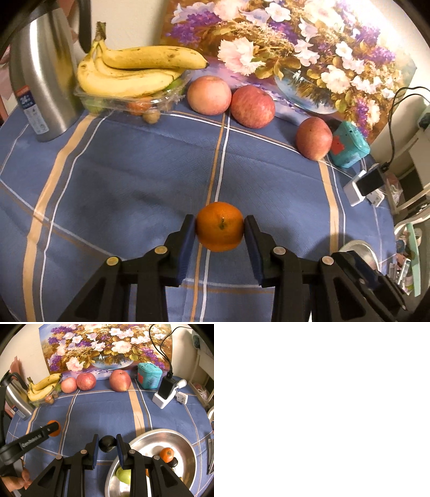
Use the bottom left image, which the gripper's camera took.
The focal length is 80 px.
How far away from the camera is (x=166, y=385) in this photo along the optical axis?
168mm

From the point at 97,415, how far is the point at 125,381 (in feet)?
0.446

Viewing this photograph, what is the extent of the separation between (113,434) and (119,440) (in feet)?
0.304

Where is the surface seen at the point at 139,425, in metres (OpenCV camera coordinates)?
(0.082, 0.025, 0.193)

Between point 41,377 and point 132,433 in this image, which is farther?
point 41,377

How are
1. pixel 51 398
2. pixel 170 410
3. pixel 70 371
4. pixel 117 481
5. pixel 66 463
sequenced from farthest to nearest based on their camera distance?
pixel 70 371
pixel 51 398
pixel 170 410
pixel 117 481
pixel 66 463

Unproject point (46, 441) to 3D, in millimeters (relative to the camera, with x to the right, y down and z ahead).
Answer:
(-189, 83, 198)

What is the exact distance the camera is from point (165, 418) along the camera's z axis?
19.6cm

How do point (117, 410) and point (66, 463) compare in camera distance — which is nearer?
point (66, 463)

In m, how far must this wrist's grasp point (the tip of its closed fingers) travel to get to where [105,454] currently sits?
0.064

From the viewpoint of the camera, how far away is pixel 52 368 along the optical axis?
27.4 cm

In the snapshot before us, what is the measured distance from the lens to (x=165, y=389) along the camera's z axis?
0.180m

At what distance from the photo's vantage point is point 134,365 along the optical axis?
275 millimetres

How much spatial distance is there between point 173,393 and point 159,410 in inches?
4.09

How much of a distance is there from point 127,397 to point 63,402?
0.231 meters

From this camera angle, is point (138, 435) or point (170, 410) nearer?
point (138, 435)

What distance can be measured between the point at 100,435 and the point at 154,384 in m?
0.258

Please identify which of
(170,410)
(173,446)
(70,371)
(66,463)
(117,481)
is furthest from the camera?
(70,371)

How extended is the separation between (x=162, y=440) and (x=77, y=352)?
0.407 metres

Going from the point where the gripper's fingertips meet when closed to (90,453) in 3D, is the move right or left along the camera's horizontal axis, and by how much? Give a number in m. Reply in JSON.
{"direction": "left", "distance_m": 0.017}

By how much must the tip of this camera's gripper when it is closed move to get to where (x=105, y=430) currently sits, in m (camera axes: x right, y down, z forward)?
(-0.003, 0.000, 0.071)

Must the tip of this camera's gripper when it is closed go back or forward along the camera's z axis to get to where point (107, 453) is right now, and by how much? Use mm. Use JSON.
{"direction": "forward", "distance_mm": 40}

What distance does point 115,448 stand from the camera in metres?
0.173

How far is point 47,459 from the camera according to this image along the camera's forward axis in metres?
0.166

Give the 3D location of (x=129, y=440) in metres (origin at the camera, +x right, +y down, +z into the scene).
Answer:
(0.054, 0.057, 0.179)

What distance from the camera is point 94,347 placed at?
0.228 m

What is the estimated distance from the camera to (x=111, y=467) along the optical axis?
0.415ft
